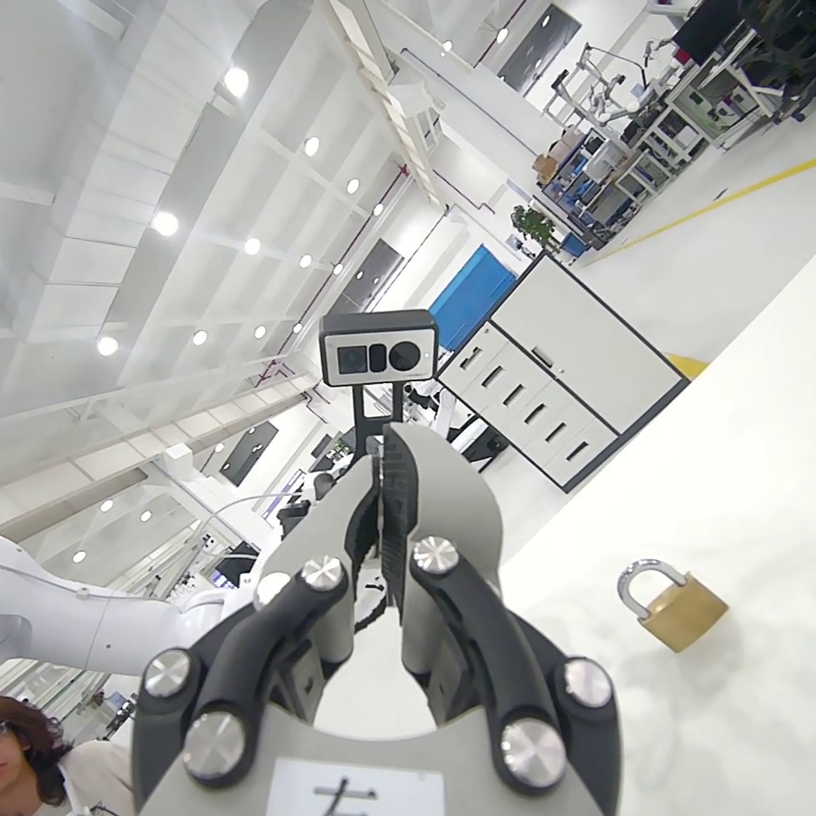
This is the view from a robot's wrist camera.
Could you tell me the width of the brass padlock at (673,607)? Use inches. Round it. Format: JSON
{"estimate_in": 2}

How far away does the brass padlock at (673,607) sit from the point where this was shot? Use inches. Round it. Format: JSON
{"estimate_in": 10}

